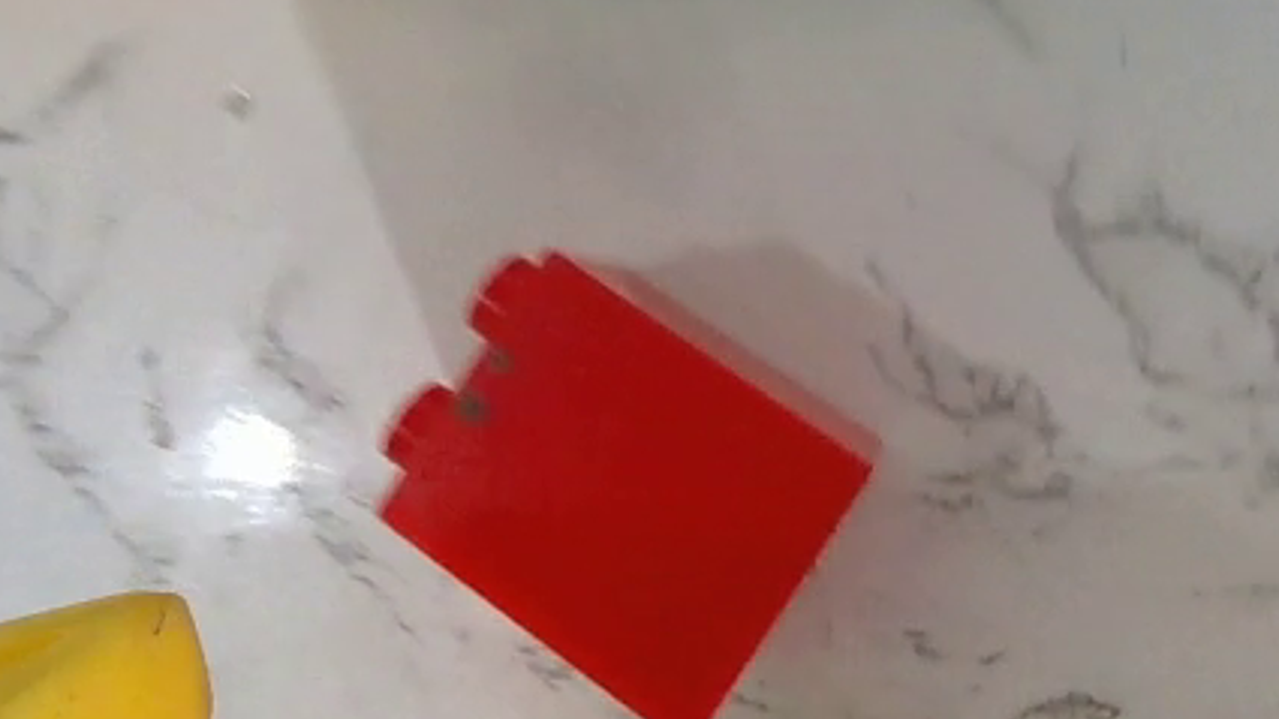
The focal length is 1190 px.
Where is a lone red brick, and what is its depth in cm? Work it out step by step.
Location: (621, 491)
Edges: (464, 379), (791, 600)
Size in the image = sqrt((791 - 464)^2 + (600 - 379)^2) = 395 px
True size: about 3.8 cm
Depth = focal length * true size / size in the image = 1190 * 3.8 / 395 = 11.4 cm
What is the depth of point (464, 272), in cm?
15.0
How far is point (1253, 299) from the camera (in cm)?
13.6
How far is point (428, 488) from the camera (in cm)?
11.5
